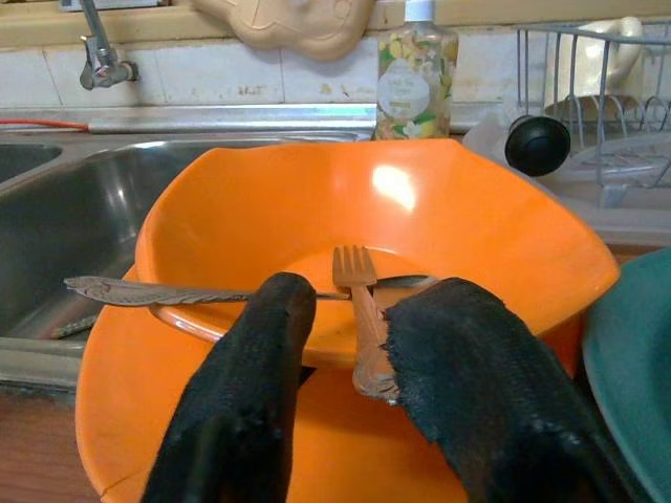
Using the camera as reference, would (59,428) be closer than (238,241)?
Yes

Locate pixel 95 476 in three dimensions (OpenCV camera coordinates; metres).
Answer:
(-0.074, 0.071, 0.131)

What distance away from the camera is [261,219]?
244mm

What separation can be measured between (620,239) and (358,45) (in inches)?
15.85

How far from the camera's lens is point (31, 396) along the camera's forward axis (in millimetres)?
183

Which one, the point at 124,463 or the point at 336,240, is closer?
the point at 124,463

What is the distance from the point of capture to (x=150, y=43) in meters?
0.60

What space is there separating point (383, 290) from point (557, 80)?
12.82 inches

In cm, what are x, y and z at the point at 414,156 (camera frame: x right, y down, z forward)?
(5.0, -5.7, 26.3)

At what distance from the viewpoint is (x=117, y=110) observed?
0.65 m

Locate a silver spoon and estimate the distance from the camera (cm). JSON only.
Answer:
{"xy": [199, 292], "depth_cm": 13.5}

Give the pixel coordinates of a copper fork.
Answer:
(356, 305)

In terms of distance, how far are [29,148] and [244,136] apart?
332mm

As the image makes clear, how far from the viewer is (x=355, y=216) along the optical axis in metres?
0.26

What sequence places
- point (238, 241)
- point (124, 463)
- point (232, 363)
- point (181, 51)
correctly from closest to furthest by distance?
1. point (232, 363)
2. point (124, 463)
3. point (238, 241)
4. point (181, 51)

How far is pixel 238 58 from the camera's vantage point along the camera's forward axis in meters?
0.58

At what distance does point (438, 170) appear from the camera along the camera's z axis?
253 millimetres

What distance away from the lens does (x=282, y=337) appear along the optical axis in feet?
0.25

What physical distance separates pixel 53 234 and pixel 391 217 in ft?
1.43
